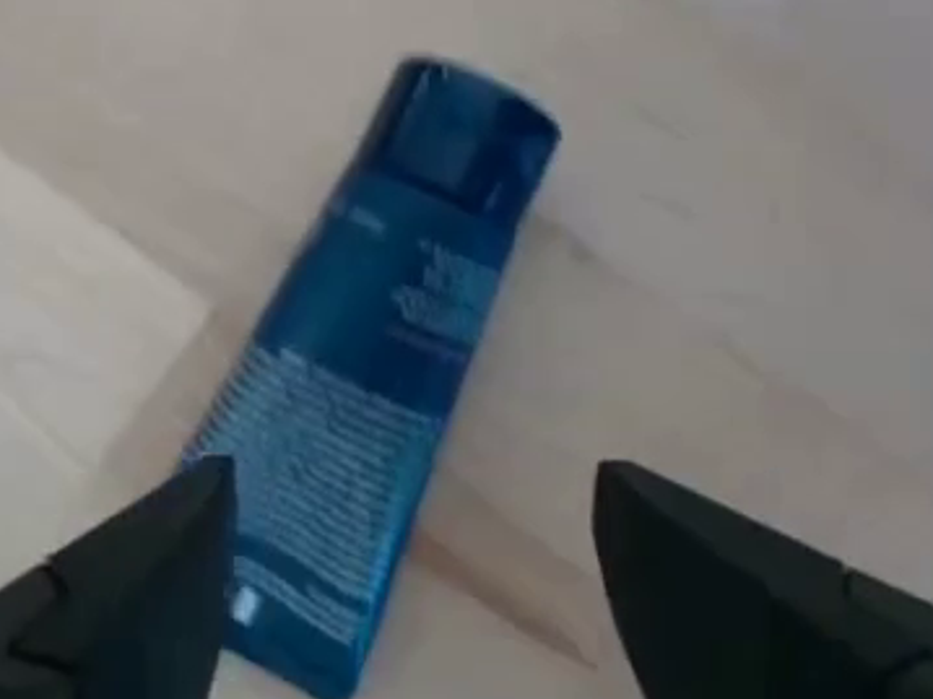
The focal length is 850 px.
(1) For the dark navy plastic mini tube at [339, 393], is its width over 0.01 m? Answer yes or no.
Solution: yes
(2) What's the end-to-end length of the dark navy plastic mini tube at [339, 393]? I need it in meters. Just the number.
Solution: 0.098
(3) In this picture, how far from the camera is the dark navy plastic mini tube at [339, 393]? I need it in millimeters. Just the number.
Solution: 132
